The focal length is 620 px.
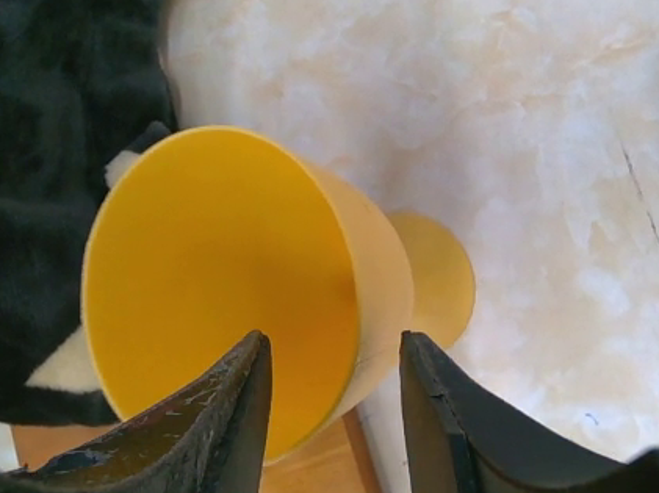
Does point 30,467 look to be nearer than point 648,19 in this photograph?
No

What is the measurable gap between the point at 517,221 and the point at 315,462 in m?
0.150

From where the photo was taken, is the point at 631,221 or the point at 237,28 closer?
the point at 631,221

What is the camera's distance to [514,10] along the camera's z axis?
11.33 inches

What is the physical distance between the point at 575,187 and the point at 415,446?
0.643 feet

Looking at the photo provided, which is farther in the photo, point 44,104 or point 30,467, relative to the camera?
point 30,467

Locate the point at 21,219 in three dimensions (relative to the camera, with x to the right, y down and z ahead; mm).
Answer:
(-135, -12, 274)

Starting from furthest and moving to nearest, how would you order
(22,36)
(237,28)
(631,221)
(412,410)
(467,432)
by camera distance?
(237,28) > (22,36) > (631,221) > (412,410) > (467,432)

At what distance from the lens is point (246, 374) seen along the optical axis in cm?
11.3

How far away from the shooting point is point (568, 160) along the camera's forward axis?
0.275m

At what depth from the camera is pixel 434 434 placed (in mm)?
93

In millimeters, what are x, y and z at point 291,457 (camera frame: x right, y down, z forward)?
(-18, 104, 300)

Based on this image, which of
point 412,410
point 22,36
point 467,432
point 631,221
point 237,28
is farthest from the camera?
point 237,28

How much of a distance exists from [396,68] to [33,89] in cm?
17.4

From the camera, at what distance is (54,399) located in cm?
28.3

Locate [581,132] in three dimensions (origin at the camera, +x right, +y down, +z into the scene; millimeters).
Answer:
(114, -52, 273)

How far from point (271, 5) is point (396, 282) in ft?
0.741

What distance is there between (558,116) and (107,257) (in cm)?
20.7

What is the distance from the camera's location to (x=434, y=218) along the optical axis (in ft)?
0.977

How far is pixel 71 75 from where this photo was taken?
311mm

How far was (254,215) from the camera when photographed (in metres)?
0.199

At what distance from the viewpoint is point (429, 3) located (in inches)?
11.97

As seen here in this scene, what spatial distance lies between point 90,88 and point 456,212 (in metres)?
0.196
